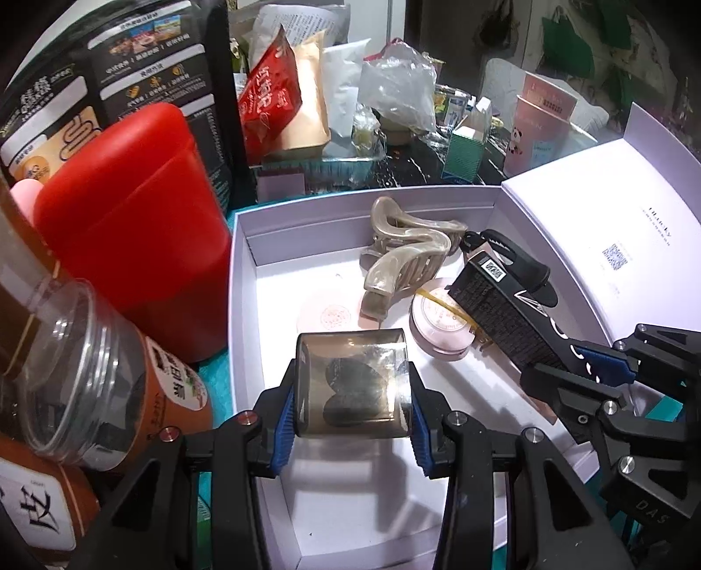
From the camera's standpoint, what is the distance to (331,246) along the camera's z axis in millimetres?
212

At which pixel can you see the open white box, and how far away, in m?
[239,281], 0.149 m

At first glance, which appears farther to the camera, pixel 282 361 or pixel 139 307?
pixel 282 361

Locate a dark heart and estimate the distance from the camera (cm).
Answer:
(353, 384), 9.4 cm

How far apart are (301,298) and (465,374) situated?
127 mm

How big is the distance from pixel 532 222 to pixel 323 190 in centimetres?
20.5

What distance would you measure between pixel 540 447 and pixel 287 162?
0.27 meters

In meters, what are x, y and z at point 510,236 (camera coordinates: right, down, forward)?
(0.143, -0.053, 0.204)

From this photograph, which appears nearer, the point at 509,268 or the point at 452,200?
the point at 509,268

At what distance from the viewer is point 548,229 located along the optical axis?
161 mm

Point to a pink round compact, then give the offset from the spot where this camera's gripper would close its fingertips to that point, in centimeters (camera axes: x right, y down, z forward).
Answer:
(440, 325), offset (6.1, -1.6, 4.0)

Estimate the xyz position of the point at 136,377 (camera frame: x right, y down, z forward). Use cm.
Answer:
(-8.6, 3.3, 8.0)

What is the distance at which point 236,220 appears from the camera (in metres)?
0.16

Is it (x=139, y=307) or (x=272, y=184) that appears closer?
(x=139, y=307)

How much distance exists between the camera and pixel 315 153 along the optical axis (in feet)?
0.74

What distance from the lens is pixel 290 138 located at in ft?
0.69

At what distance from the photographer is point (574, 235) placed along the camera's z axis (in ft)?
0.49

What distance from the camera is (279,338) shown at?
0.580 ft

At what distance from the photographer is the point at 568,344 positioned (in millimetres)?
94

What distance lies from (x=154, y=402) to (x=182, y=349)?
0.06 meters

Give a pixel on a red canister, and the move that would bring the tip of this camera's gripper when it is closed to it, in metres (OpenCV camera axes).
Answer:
(132, 228), offset (-0.091, -0.063, -0.047)
